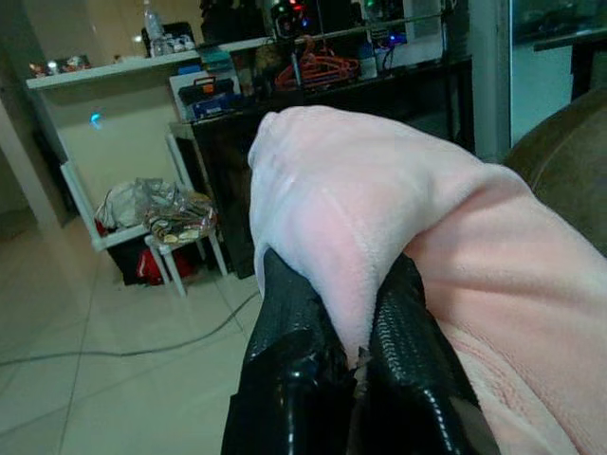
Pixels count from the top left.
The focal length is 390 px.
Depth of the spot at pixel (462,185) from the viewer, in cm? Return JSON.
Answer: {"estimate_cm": 10.8}
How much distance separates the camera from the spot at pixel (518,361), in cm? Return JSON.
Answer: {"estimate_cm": 8.6}
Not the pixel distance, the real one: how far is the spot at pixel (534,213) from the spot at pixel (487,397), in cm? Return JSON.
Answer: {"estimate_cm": 6.2}
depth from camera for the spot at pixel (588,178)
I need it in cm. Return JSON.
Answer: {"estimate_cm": 47.2}
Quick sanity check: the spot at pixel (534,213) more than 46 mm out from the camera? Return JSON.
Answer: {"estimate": true}
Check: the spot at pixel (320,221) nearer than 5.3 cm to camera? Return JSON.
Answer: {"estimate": false}
